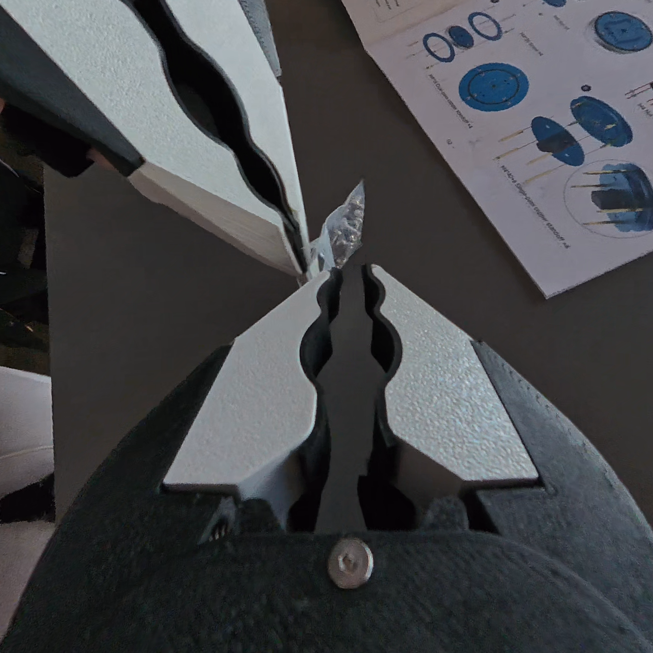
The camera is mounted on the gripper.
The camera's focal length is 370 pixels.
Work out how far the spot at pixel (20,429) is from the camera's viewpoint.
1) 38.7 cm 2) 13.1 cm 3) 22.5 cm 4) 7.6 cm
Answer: 3
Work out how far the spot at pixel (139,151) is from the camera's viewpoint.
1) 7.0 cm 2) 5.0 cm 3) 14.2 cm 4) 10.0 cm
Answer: 4
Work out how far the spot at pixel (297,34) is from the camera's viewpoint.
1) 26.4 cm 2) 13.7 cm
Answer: 1
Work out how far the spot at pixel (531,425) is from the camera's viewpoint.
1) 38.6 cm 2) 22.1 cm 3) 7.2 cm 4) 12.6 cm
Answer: 3
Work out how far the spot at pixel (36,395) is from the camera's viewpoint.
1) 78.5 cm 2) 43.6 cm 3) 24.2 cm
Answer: 3
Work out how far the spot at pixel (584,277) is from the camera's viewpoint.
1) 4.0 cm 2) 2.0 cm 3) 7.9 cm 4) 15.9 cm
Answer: 4
